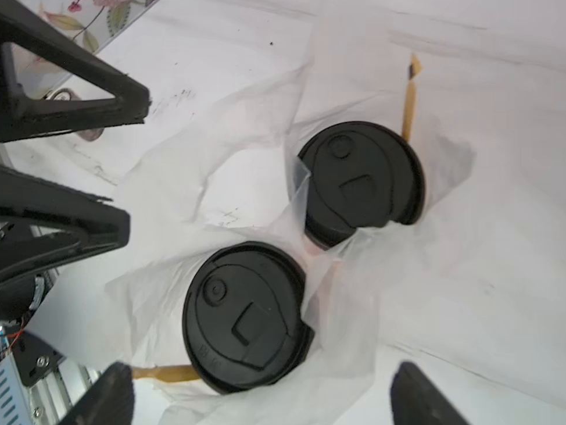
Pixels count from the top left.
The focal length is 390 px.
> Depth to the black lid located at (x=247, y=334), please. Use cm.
22.7cm
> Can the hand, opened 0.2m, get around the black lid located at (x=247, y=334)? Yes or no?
yes
